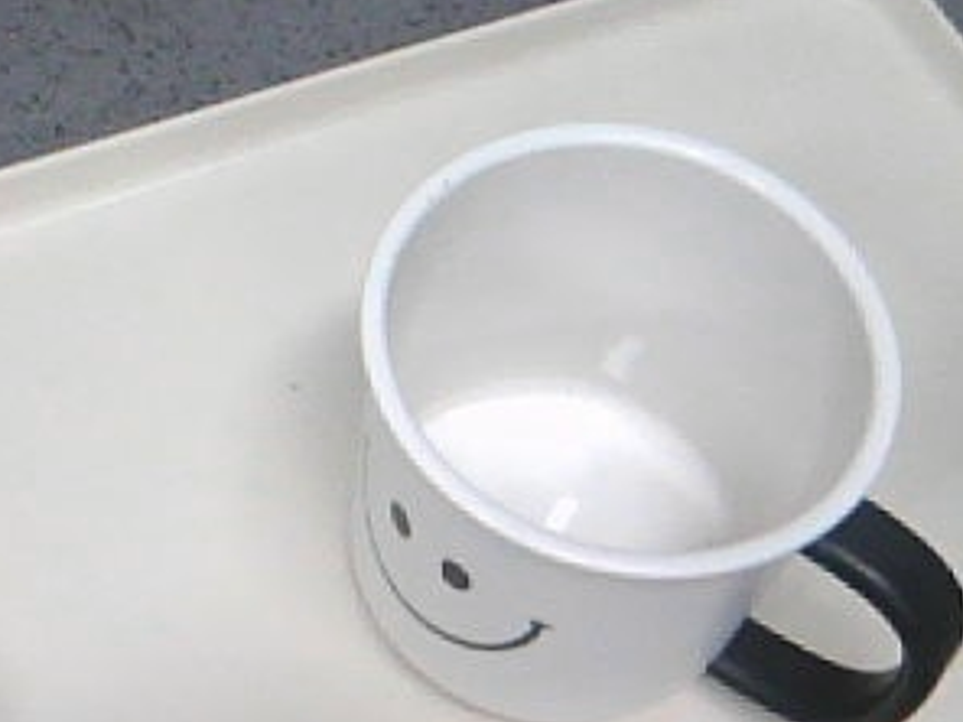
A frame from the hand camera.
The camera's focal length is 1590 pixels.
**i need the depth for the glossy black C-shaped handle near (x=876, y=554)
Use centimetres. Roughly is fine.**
27 cm, roughly.

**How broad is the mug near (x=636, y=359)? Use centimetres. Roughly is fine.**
Probably around 9 cm.

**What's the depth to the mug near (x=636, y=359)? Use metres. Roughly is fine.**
Roughly 0.33 m from the viewpoint.

